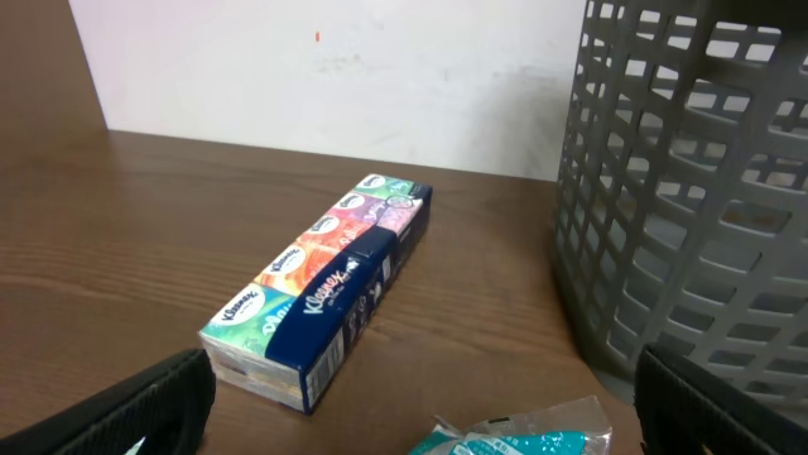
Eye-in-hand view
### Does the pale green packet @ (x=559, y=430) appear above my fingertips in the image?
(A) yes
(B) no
(B)

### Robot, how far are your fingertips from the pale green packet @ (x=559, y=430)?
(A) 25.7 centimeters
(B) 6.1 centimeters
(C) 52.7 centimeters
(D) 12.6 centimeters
(D)

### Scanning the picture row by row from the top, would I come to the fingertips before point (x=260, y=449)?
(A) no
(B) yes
(B)

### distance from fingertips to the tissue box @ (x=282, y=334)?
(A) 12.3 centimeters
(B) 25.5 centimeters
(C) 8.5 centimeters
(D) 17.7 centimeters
(D)

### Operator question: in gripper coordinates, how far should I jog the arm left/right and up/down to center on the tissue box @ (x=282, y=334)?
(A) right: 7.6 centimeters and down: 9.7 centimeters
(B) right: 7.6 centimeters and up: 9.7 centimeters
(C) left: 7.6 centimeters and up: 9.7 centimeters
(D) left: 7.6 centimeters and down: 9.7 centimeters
(D)

